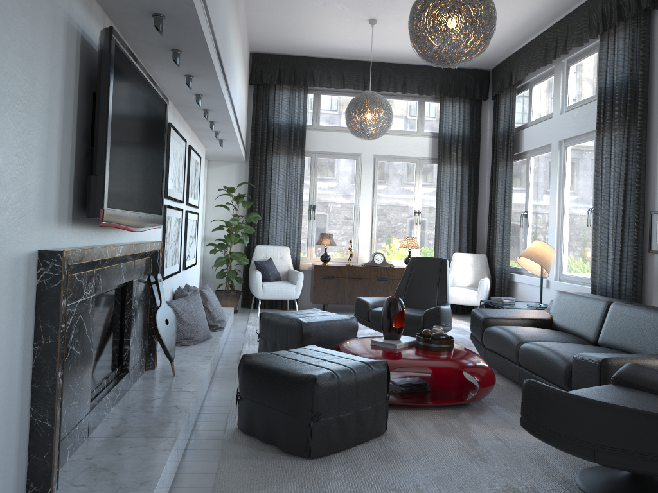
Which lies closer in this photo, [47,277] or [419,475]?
[47,277]

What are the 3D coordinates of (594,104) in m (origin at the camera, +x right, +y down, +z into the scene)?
(2.50, -1.13, 5.37)

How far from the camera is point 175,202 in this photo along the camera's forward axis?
4361 mm

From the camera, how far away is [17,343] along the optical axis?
1.66 meters

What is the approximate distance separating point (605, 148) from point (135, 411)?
4.36 meters

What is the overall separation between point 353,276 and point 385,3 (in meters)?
3.19

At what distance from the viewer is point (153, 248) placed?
322cm

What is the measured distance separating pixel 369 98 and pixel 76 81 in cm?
412

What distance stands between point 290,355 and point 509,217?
15.4ft

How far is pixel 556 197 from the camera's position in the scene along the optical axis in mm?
6007

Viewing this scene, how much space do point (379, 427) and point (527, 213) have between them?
15.0ft

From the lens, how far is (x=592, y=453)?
2.07 meters

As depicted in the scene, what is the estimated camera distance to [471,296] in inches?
270

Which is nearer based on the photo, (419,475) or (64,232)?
(64,232)

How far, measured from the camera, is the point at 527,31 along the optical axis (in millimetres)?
6239

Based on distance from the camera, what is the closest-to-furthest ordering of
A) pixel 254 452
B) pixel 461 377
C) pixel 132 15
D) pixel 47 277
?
pixel 47 277 < pixel 132 15 < pixel 254 452 < pixel 461 377

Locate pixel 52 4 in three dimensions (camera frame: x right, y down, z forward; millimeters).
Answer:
(-879, -696, 1810)

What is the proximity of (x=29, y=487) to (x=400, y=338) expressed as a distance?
242 cm

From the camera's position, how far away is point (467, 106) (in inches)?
301

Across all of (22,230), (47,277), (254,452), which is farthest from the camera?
(254,452)

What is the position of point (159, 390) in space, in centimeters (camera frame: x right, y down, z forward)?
(-88, 87, 296)

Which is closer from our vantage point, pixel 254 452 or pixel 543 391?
pixel 543 391

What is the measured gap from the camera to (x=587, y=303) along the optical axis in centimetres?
412
